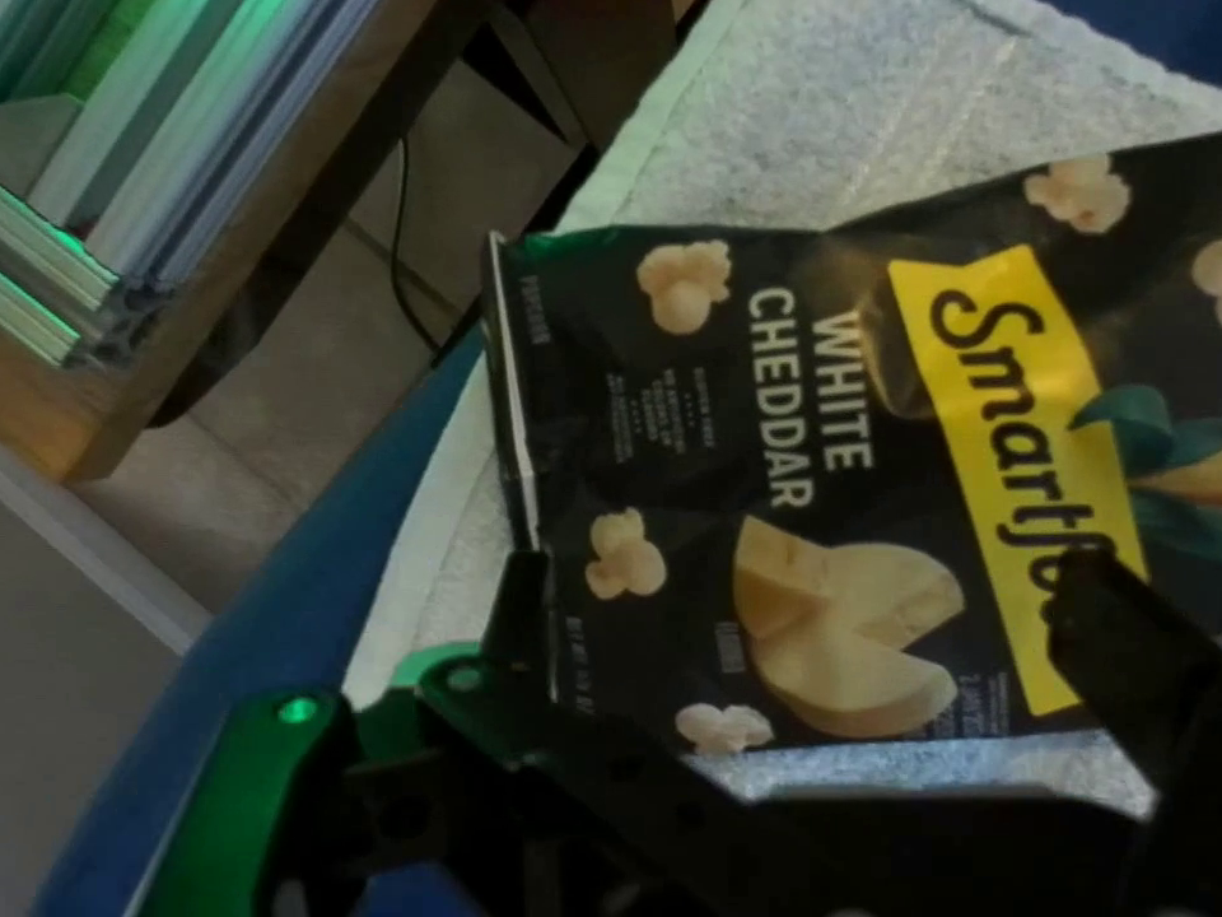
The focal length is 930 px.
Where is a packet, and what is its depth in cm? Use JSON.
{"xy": [1092, 354], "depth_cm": 17.3}
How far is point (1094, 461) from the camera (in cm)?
17.5
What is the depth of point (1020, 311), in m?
0.176
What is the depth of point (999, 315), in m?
0.176
